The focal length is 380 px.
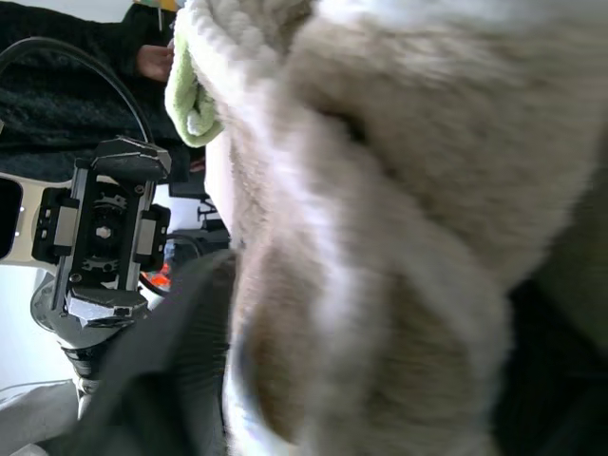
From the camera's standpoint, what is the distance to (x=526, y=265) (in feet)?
0.21

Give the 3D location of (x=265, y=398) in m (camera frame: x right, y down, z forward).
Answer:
(-0.006, 0.031, 0.067)

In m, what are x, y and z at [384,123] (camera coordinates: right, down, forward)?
(0.013, -0.015, 0.057)

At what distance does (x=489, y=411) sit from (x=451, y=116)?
4.9 centimetres

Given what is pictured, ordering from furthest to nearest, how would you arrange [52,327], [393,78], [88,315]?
[52,327]
[88,315]
[393,78]

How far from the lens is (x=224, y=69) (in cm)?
7.0

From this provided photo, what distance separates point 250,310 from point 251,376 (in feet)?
0.04

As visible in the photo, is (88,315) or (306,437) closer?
(306,437)

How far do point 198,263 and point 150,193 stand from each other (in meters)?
0.13

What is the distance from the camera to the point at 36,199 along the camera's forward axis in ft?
0.59

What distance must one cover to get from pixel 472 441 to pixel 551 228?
3.9cm

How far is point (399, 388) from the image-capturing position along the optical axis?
0.06 metres

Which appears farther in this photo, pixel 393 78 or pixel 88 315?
pixel 88 315

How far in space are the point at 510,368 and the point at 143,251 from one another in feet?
0.58

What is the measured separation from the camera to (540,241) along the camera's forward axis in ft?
0.20

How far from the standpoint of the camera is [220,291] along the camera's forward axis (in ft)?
0.26

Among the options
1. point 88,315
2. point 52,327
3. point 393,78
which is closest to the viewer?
point 393,78

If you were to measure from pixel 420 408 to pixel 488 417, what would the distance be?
0.01 metres

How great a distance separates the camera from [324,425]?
0.204ft

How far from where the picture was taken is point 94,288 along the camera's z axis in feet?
0.59

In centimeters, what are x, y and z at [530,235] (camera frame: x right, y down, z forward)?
(3.7, 0.1, 6.1)

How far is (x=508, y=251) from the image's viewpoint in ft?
0.20

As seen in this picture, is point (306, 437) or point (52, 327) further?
point (52, 327)
